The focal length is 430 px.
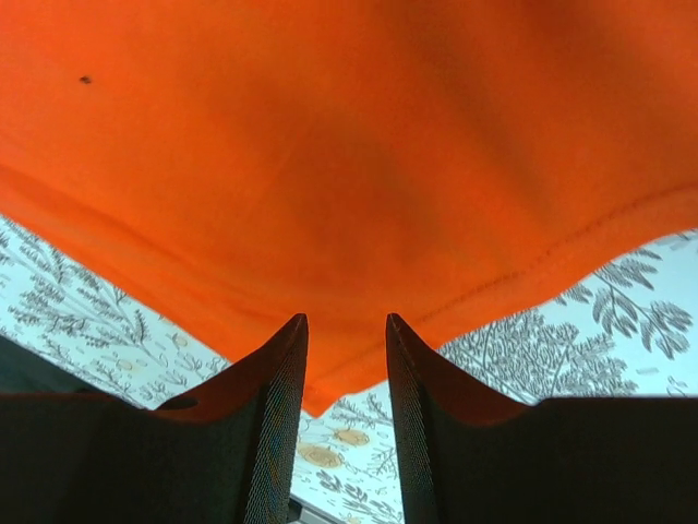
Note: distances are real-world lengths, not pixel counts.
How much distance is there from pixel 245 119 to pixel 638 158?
122mm

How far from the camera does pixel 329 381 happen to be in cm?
22.3

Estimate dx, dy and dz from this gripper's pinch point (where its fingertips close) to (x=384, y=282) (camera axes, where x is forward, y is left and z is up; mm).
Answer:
(25, -16, 13)

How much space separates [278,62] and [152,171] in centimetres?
6.7

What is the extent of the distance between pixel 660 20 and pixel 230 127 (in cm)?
12.3

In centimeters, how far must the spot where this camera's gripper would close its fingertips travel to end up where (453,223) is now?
5.1

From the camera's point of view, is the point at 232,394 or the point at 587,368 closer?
the point at 232,394

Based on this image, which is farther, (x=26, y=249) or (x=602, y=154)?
(x=26, y=249)

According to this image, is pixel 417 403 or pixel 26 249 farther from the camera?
pixel 26 249

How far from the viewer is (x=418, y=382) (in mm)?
86

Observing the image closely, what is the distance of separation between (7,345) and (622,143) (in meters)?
0.341

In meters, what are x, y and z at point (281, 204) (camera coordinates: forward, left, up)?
(0.159, 0.025, 0.023)

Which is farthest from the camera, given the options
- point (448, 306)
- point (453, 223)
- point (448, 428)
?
point (448, 306)

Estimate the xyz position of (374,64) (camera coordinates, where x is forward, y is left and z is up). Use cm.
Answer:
(12.3, -0.7, 5.8)

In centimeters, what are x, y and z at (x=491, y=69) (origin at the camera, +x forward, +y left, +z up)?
(11.8, -4.0, 5.5)

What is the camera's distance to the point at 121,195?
169 mm

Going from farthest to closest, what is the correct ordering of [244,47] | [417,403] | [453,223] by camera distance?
1. [453,223]
2. [244,47]
3. [417,403]

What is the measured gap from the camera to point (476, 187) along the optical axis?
141 mm

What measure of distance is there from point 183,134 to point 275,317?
3.50 inches

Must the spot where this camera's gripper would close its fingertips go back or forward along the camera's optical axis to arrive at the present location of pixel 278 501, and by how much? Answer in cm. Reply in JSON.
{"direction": "back", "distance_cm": 6.1}

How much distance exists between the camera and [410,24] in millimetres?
115

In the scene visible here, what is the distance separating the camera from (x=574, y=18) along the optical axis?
0.107 meters

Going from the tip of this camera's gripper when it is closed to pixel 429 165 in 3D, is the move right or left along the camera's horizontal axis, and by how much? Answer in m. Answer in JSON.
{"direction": "right", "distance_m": 0.027}

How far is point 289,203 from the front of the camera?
0.158 meters

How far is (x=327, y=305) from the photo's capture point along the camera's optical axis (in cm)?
18.7

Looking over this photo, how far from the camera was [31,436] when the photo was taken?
0.032 m

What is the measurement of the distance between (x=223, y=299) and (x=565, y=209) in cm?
14.5
